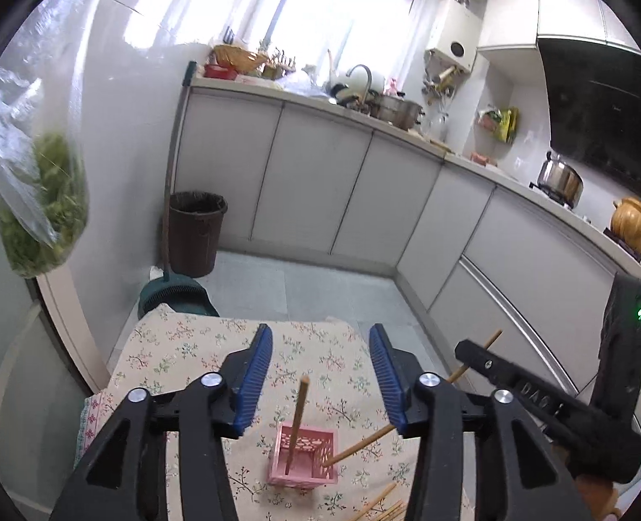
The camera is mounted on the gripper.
<question>What's the range from the camera to the green dustpan at pixel x=172, y=294?
[A] 15 inches
[B] 8 inches
[C] 31 inches</question>
<answer>[C]</answer>
<question>Between the floral tablecloth at pixel x=188, y=350 and the small pink perforated basket at pixel x=304, y=458, how far is it?
[A] 11 inches
[B] 6 inches
[C] 20 inches</question>
<answer>[A]</answer>
<question>As seen in the photo, which lies farther from the camera: the brown bin at pixel x=194, y=231 or the broom at pixel x=166, y=234?
[A] the broom
[B] the brown bin</question>
<answer>[B]</answer>
